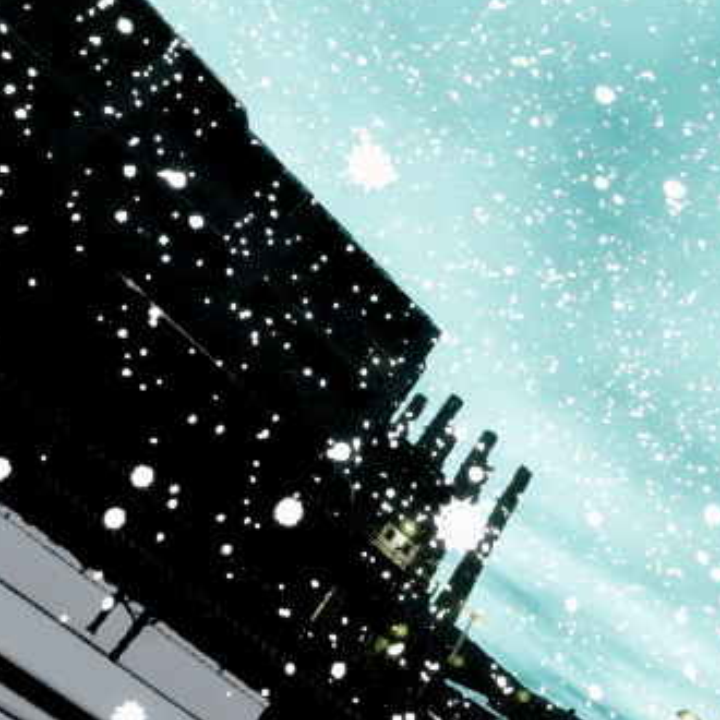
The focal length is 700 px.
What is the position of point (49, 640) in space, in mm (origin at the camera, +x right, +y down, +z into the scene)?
(-3575, 3163, 9371)

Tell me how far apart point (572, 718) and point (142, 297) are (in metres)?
66.8

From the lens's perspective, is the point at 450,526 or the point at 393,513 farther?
the point at 393,513

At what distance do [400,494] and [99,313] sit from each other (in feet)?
94.9

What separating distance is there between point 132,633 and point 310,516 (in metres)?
12.5

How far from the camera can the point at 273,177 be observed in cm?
2939

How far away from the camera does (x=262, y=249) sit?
95.0 feet

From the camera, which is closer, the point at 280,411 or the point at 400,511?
the point at 280,411

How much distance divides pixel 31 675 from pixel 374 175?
721cm

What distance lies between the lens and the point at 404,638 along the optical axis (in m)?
41.1

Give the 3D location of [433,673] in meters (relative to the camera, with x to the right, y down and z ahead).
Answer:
(4.41, 16.74, 41.61)

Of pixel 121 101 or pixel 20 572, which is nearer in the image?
pixel 20 572

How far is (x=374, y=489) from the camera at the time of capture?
162 feet

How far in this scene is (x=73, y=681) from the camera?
27.8 feet

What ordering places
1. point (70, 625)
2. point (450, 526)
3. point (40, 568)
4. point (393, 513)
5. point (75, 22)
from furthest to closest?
point (393, 513), point (75, 22), point (40, 568), point (70, 625), point (450, 526)

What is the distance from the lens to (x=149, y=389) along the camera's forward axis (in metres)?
22.3

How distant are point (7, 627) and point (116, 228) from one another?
20500 millimetres

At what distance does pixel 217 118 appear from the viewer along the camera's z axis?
1115 inches

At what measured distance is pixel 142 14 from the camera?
27.8m

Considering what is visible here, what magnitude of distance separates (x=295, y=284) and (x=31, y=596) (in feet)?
59.3

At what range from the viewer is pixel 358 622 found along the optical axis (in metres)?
39.9

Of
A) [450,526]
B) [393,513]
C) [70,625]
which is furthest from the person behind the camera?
[393,513]

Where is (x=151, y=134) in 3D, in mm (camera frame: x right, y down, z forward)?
(-8030, -9070, 27354)
